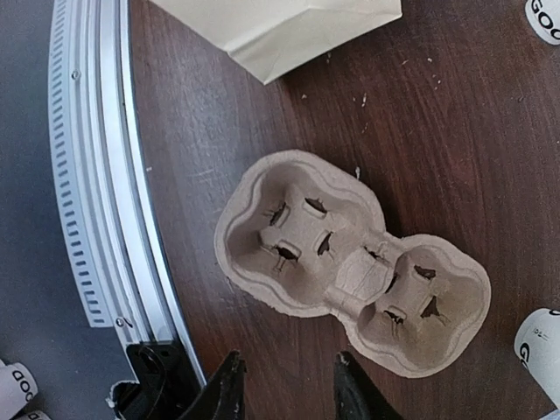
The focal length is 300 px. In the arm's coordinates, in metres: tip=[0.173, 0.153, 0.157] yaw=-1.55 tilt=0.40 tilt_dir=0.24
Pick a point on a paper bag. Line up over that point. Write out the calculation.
Paper bag: pixel (271, 37)
Spot straight below the gripper: (304, 272)
Offset right in the image ≈ -0.012 m
Offset up in the image ≈ 0.150 m
Image right, in the arm's axes = (cos(yaw), sin(yaw)) = (cos(-1.55), sin(-1.55)) = (0.021, -1.000)
Image up, in the arm's axes = (-sin(yaw), cos(yaw)) = (1.000, 0.021)
Move = offset right * image right + offset up * image up = -0.012 * (0.021, -1.000) + 0.150 * (1.000, 0.021) = (0.150, 0.015) m
Goal = tip + move = (0.173, 0.153) + (0.150, 0.015) = (0.323, 0.168) m
Distance to move = sqrt(0.150^2 + 0.015^2) = 0.151 m
Lined up before moving (within 0.02 m)? 0.151 >= 0.02, so no
